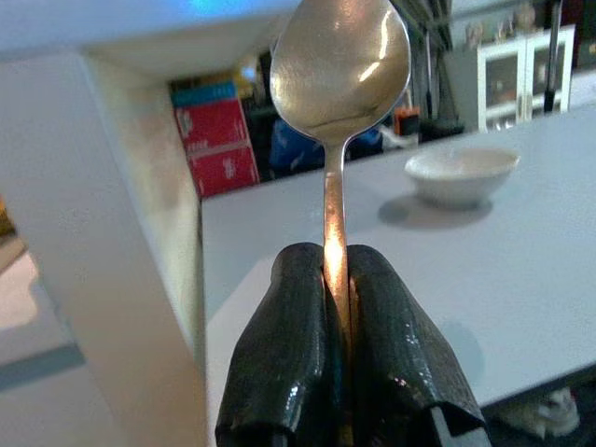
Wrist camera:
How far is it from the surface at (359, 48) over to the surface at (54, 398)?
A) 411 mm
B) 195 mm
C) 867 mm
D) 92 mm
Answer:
A)
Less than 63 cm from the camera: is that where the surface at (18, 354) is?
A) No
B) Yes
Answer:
B)
